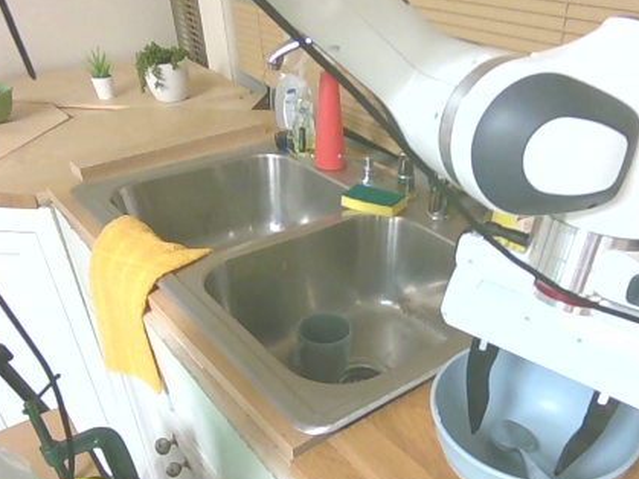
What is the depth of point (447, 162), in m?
0.39
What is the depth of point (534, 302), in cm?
47.9
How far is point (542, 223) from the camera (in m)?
0.44
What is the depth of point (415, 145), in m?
0.44
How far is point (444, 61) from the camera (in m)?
0.42
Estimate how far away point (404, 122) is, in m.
0.44
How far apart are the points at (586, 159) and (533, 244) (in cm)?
10.0
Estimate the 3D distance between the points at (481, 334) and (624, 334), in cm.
11.6
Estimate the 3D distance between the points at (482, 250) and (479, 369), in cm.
10.8
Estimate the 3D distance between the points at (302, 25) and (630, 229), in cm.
25.5
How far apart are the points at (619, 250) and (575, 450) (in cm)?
17.7
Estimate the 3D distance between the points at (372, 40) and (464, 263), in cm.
18.7
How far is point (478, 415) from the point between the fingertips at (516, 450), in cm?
4.7
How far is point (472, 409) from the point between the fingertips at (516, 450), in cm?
5.5
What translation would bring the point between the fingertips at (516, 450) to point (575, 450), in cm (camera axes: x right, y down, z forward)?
3.8, -0.9, -4.7
